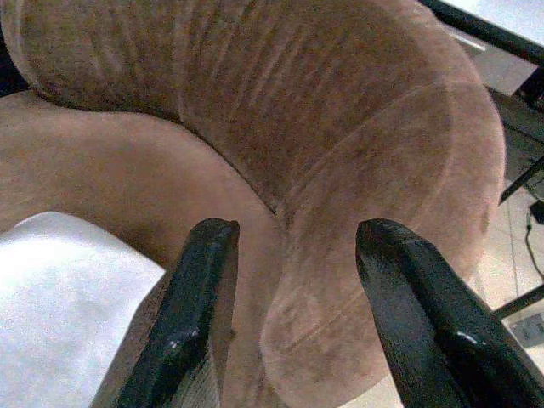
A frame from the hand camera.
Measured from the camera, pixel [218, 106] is 25 inches away.
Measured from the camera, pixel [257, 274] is 22 inches away.
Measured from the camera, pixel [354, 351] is 13 inches away.
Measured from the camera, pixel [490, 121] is 16 inches away.
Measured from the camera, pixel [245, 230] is 23 inches away.
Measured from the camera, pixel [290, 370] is 15 inches away.
